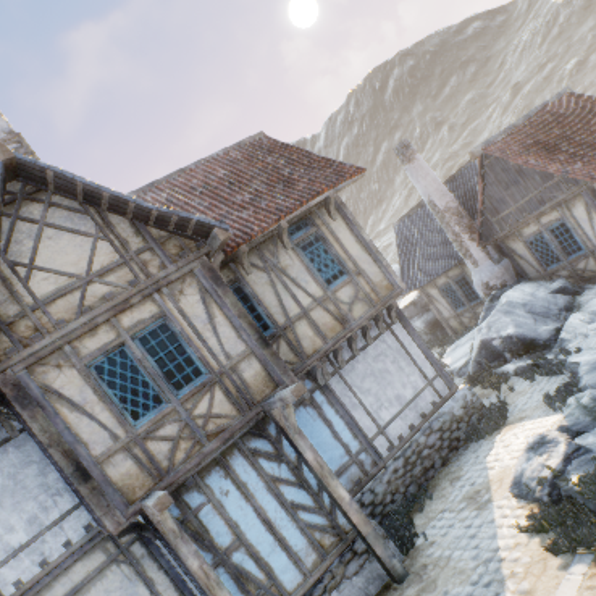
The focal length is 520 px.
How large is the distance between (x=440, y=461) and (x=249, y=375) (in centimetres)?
574

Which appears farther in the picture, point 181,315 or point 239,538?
point 181,315

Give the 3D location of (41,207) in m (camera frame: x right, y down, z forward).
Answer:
(-4.43, -1.52, 9.16)

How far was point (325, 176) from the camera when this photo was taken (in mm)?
13246

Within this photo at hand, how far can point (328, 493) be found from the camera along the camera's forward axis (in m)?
9.13

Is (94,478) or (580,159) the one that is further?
(580,159)

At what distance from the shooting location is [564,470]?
815cm

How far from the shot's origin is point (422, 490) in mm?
11319

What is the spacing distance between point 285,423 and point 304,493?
4.81 feet

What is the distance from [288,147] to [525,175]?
325 inches

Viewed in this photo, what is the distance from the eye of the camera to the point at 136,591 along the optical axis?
9596 mm

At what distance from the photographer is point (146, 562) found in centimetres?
986

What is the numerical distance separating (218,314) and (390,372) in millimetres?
5141

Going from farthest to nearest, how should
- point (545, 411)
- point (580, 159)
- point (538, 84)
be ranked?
1. point (538, 84)
2. point (580, 159)
3. point (545, 411)

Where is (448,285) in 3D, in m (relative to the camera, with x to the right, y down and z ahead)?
(6.61, -0.49, 22.67)

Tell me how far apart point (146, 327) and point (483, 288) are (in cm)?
1437

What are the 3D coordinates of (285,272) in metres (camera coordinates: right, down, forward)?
(-0.28, -0.55, 11.90)

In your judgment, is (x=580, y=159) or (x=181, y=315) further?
(x=580, y=159)

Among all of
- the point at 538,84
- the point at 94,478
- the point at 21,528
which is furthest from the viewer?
the point at 538,84

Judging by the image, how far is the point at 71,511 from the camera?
964 cm

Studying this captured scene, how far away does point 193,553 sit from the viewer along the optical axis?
7822 mm

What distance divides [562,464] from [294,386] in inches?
180

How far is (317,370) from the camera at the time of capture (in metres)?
11.7
